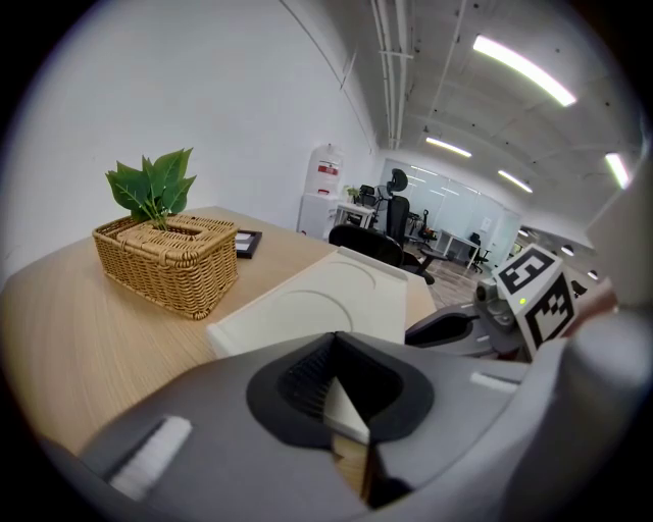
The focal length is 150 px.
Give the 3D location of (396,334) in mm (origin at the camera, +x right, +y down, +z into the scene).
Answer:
(68, 76, 138)

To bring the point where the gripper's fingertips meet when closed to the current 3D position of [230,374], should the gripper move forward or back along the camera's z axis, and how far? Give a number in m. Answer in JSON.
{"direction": "back", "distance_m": 0.057}

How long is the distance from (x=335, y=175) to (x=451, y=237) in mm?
3937

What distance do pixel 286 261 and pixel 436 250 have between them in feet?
16.608

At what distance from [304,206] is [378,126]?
3.403 m

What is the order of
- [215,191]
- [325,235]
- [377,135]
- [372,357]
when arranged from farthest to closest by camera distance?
[377,135] → [325,235] → [215,191] → [372,357]

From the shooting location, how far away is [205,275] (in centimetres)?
16.4

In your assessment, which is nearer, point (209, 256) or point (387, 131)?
point (209, 256)

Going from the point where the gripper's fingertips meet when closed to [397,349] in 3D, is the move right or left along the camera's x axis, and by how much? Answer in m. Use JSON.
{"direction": "right", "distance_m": 0.029}

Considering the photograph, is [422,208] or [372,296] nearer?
[372,296]

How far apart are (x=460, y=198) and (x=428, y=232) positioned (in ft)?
4.805

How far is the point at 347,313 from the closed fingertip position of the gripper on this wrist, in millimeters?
44

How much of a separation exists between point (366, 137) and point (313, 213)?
2.377m

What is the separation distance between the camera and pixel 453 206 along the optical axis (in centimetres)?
360.4

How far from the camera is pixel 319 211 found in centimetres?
141.1

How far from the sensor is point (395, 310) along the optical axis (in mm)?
173

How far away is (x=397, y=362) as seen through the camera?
0.063 m

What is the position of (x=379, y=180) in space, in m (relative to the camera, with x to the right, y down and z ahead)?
(1.490, -2.345, 4.157)

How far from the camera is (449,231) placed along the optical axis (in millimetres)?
3850

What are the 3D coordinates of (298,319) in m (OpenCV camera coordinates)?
(-0.027, 0.053, 0.130)

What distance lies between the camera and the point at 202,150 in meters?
0.488

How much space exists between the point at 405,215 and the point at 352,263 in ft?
3.193

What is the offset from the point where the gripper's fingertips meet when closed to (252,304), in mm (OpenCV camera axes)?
(-77, -13, 18)

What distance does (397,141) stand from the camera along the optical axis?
322.1 cm

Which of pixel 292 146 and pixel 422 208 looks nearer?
pixel 292 146

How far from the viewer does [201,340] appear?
142 mm

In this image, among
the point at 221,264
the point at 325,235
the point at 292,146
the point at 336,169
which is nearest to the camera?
the point at 221,264
